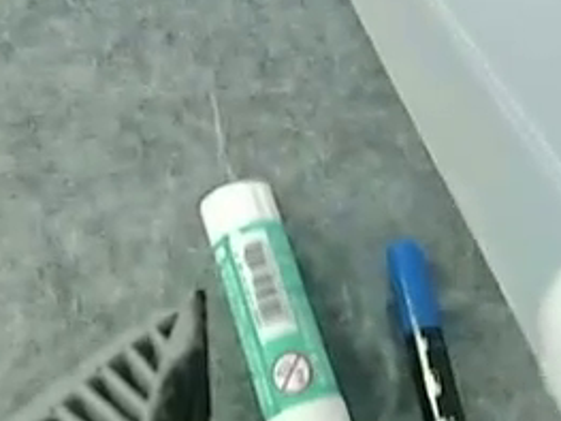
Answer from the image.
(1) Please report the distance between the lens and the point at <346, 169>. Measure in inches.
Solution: 11.0 in, roughly.
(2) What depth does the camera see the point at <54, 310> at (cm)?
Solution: 25.2 cm.
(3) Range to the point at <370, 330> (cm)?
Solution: Looks like 25.9 cm.
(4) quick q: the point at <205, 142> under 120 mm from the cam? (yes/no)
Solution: No.
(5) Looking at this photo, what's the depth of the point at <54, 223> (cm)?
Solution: 26.3 cm from the camera.
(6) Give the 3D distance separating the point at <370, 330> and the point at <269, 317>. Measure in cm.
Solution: It's about 3.3 cm.
